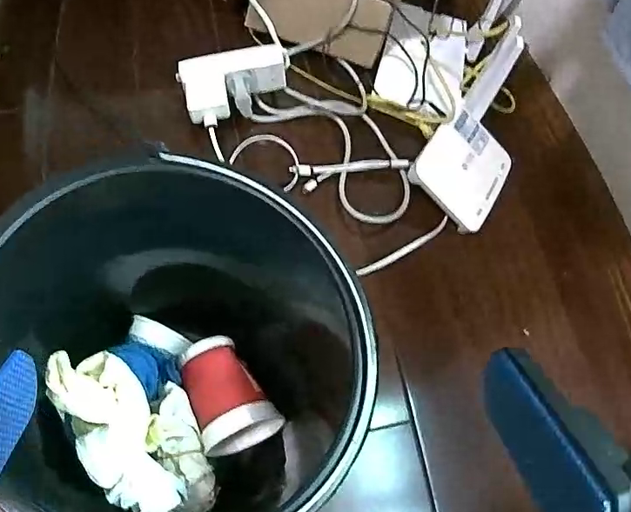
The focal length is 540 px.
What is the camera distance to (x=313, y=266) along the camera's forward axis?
325 mm

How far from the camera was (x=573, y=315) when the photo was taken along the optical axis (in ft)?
2.052

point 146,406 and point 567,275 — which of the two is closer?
point 146,406

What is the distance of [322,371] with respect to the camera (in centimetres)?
34.5

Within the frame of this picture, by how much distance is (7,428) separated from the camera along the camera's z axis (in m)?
0.091

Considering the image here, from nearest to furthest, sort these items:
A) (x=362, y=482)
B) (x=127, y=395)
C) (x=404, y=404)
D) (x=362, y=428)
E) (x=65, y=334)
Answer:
(x=362, y=428), (x=127, y=395), (x=65, y=334), (x=362, y=482), (x=404, y=404)

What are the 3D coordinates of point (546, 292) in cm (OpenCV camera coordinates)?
(29.2, 5.2, 63.3)

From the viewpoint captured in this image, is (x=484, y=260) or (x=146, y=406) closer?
(x=146, y=406)

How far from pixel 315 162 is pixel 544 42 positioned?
15.82 inches

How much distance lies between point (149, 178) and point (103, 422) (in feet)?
0.540

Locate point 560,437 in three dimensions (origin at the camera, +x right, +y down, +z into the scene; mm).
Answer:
(42, 31, 80)

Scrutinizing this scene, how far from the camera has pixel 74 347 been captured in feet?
1.336

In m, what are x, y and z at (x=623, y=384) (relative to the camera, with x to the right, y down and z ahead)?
(0.395, 0.173, 0.589)

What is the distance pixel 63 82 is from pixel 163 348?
408 mm

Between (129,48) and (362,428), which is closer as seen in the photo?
(362,428)

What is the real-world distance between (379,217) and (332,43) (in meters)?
0.265

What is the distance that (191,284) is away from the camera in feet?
1.398

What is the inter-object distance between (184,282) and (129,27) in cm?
46.7

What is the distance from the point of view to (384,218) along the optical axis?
629 mm

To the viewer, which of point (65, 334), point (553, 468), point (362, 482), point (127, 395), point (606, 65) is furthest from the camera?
point (606, 65)

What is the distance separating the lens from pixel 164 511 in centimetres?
31.7

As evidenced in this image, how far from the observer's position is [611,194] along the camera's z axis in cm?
63.5

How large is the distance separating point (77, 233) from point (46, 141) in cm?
32.3
